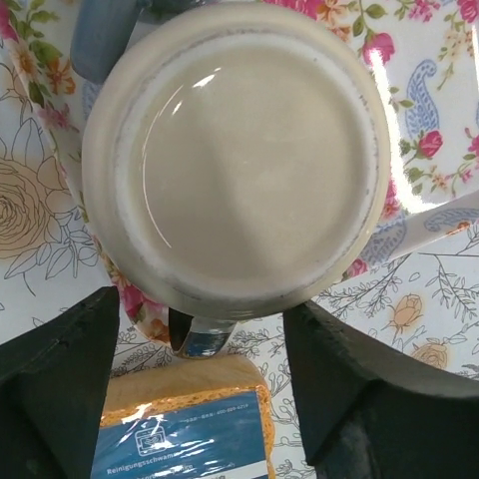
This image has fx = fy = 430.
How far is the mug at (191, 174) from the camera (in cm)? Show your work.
Physical span ≈ 8.0 cm
Endpoints: (83, 184), (389, 156)
Span in pixels = √((389 − 83)² + (184 − 156)²) = 307 px
Distance = focal length × physical span ÷ span in pixels = 430 × 8.0 ÷ 307 = 11.2 cm
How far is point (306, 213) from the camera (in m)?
0.114
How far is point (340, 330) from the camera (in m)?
0.102
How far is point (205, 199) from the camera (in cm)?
10.8
